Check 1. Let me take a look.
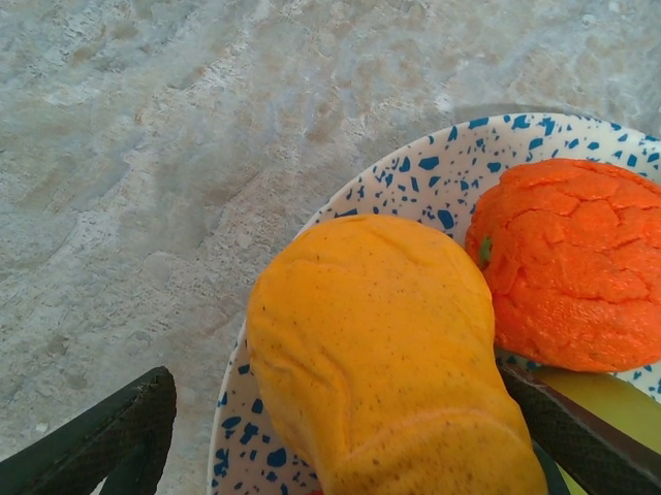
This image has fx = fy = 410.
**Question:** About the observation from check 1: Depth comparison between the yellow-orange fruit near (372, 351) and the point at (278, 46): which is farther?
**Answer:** the point at (278, 46)

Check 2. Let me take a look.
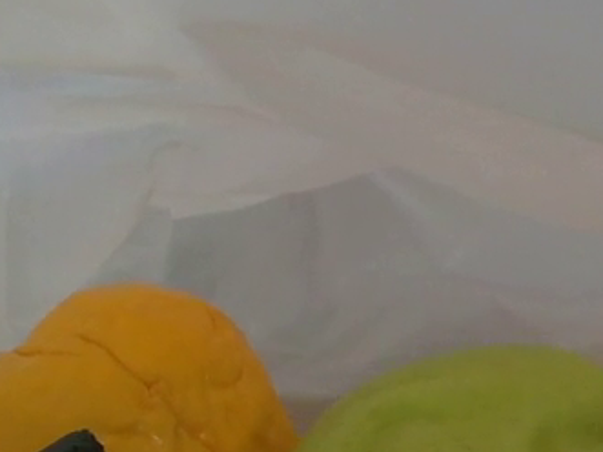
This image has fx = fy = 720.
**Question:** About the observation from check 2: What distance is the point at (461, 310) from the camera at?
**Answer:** 214 millimeters

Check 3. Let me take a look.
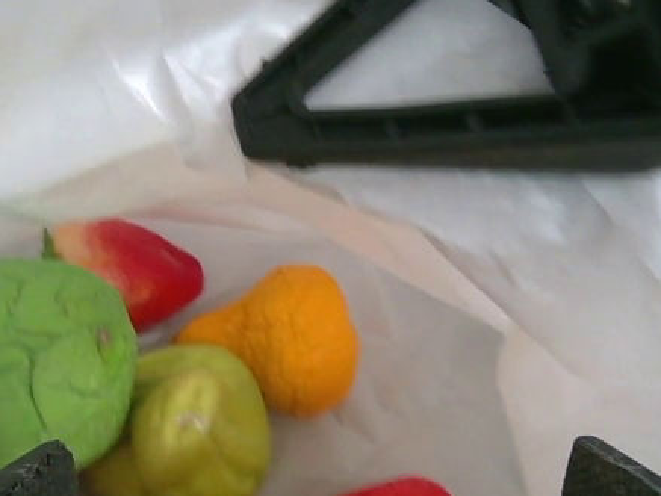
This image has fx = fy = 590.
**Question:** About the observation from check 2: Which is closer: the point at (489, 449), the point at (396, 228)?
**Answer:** the point at (489, 449)

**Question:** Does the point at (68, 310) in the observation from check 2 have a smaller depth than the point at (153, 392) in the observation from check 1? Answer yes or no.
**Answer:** no

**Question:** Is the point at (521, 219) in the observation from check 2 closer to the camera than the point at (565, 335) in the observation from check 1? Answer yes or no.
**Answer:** no

